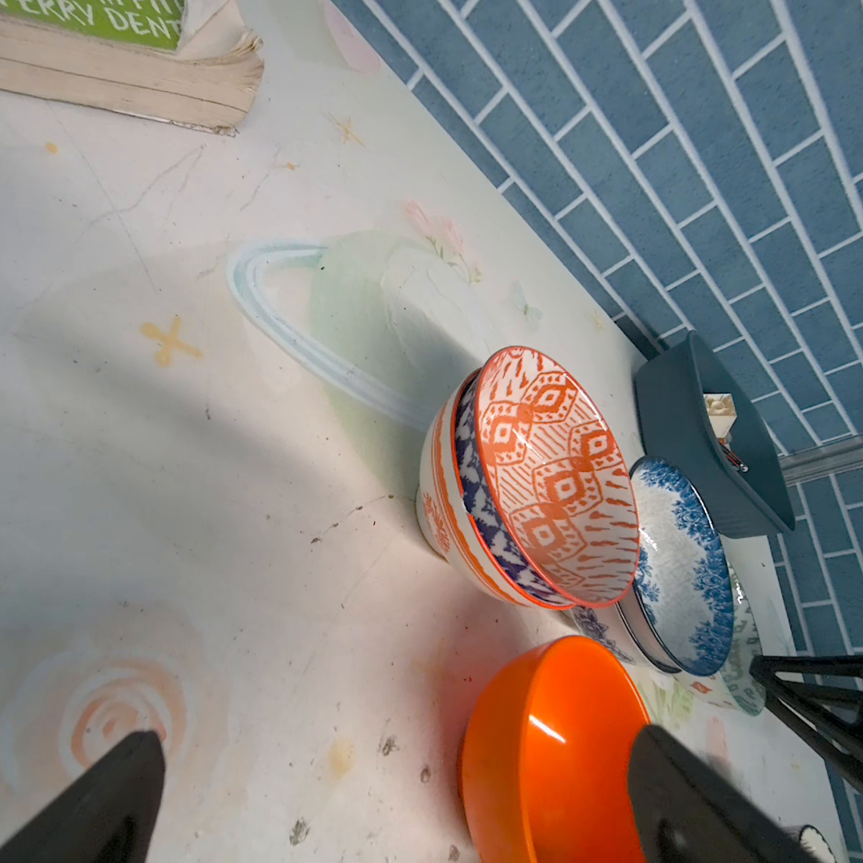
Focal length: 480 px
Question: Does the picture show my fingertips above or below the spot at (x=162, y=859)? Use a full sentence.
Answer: In the picture, the fingertips are above the spot at (x=162, y=859).

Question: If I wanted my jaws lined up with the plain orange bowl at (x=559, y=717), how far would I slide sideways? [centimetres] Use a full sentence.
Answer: Laterally, the plain orange bowl at (x=559, y=717) lies away from the gripper tips by 8.5cm right.

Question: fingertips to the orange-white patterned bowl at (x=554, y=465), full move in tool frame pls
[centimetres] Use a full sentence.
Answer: In the end effector's own frame, reaching the orange-white patterned bowl at (x=554, y=465) takes a move of 9.1cm right, 3.7cm down and 17.9cm forward.

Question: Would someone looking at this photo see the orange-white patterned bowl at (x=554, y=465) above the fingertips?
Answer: Yes.

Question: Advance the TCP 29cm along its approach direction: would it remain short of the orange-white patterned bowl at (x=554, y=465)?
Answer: No.

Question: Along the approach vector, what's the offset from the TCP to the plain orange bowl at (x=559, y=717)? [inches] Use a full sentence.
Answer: The forward offset of the plain orange bowl at (x=559, y=717) from the gripper's fingertips along the approach axis is 4.1in.

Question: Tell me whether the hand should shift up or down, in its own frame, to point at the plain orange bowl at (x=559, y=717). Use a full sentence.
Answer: For pointing at the plain orange bowl at (x=559, y=717), the required vertical shift in the gripper frame is down.

